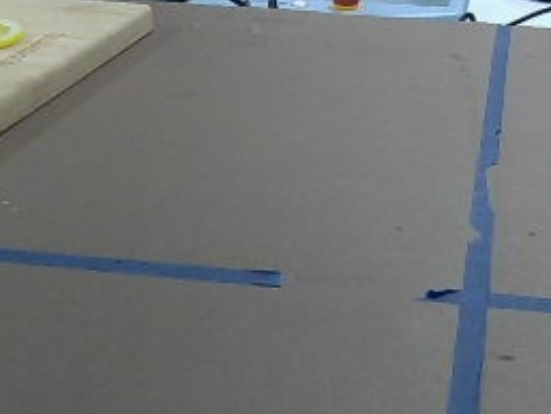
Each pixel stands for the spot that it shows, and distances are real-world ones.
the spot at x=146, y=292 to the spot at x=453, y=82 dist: 28.9 cm
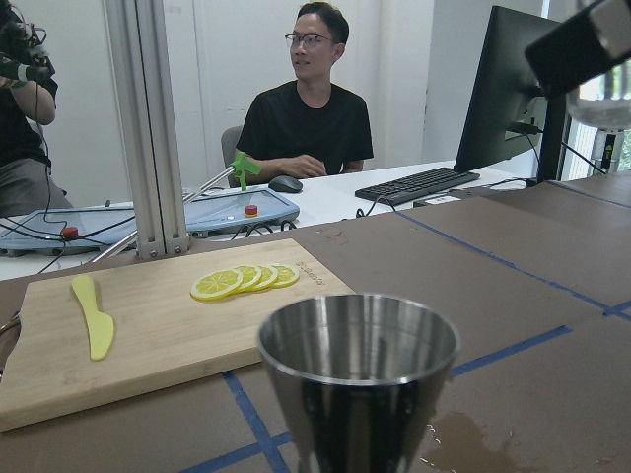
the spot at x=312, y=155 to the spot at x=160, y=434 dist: 149.1 cm
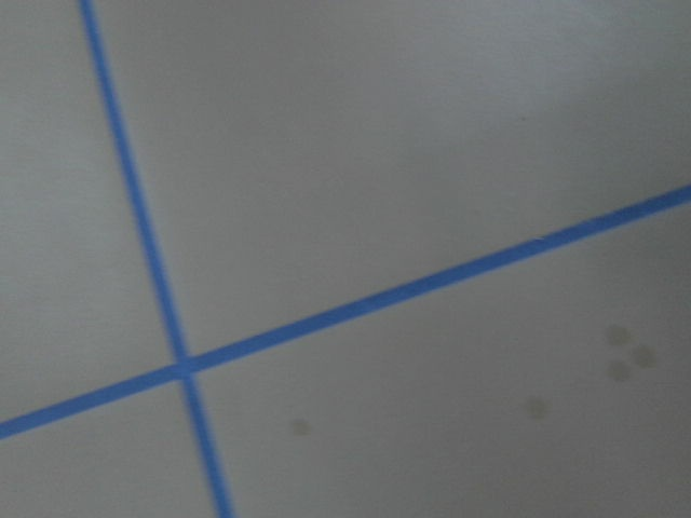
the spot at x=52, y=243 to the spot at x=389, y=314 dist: 22.9 cm
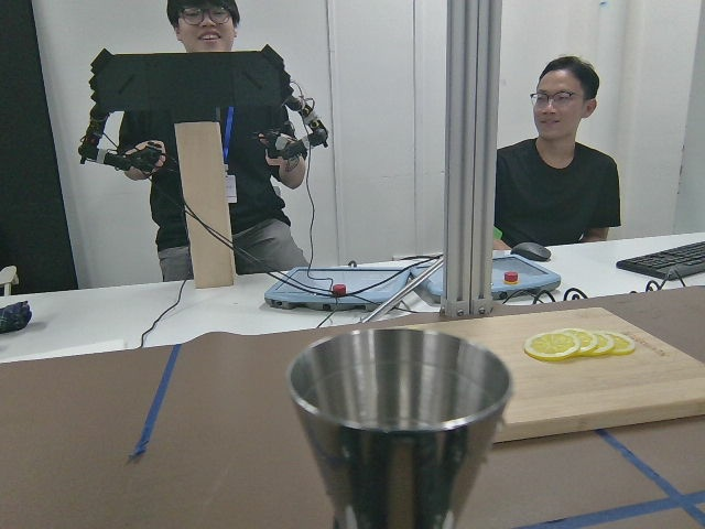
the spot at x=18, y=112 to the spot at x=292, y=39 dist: 121.0 cm
